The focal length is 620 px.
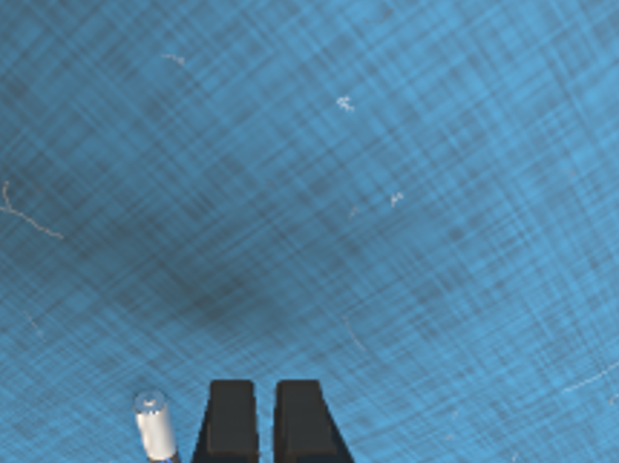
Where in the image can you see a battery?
(159, 441)

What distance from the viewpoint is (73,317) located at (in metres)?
0.159

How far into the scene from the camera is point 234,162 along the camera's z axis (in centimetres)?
13.5

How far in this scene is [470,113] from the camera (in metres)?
0.129

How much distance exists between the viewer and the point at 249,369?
169 mm

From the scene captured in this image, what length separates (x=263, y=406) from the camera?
0.582ft

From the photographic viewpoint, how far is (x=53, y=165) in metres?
0.134
